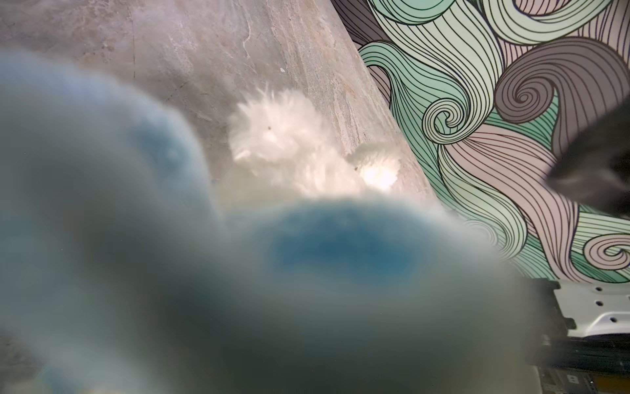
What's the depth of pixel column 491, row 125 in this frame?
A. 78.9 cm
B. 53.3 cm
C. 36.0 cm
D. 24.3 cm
B
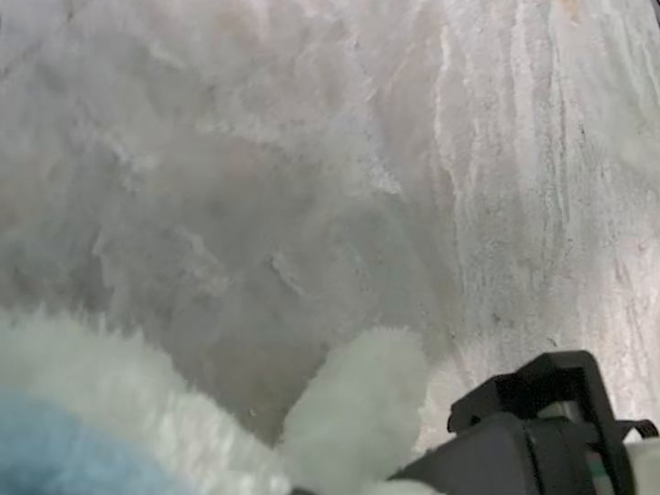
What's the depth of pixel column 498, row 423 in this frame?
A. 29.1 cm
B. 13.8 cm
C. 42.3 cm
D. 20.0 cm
B
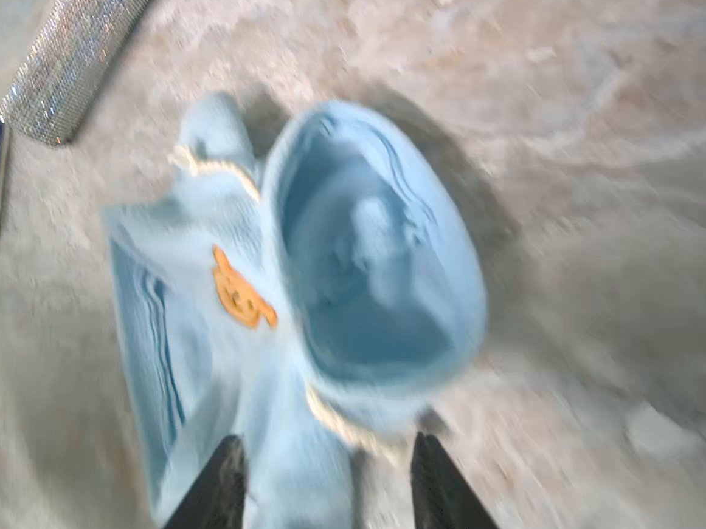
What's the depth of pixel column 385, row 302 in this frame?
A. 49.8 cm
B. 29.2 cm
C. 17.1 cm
C
